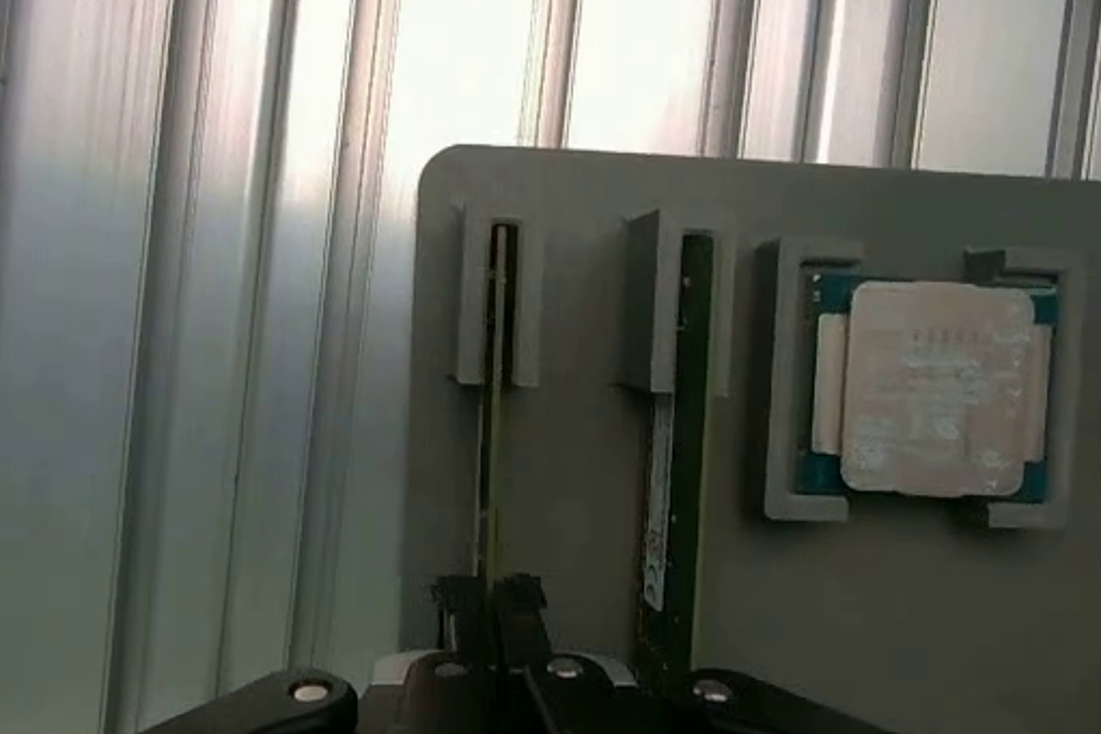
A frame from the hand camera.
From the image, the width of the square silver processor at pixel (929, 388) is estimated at 4 cm.
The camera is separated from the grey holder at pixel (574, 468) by 18 cm.
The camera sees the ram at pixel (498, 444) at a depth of 17 cm.
